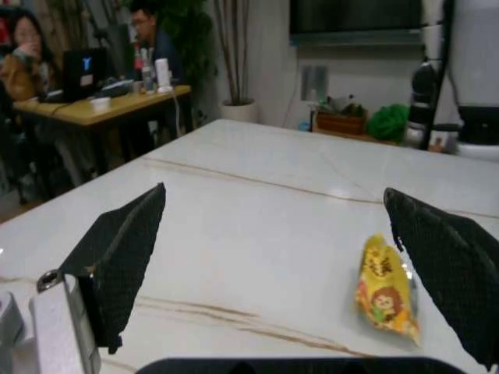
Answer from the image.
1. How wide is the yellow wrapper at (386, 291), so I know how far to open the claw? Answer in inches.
2.5
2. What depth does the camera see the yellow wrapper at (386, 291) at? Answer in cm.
29.7
